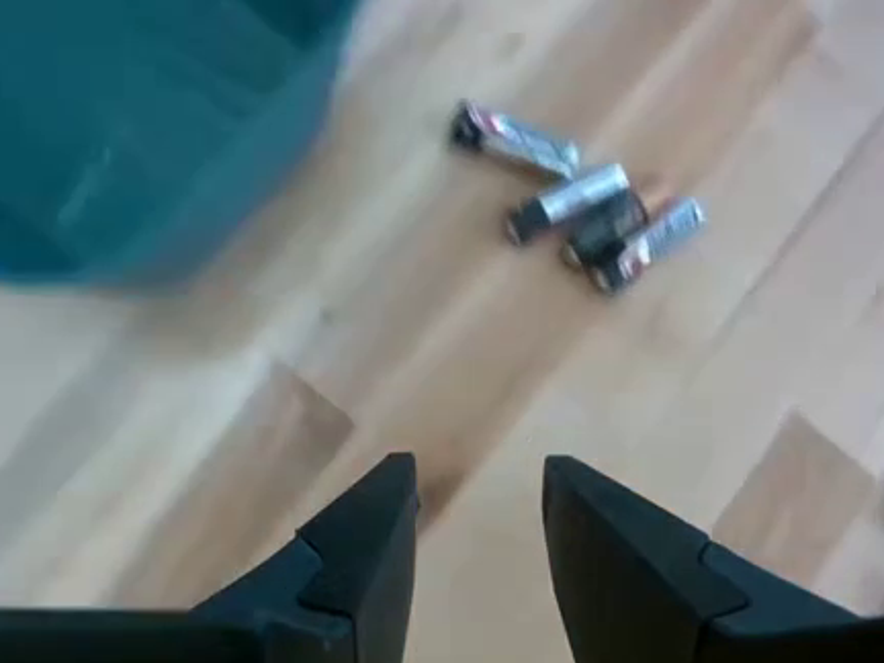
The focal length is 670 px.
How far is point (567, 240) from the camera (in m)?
0.255
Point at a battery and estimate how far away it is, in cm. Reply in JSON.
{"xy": [488, 131], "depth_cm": 24.7}
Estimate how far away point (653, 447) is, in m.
0.257
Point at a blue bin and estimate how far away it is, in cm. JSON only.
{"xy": [70, 134], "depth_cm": 23.4}
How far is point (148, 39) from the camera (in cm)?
24.0
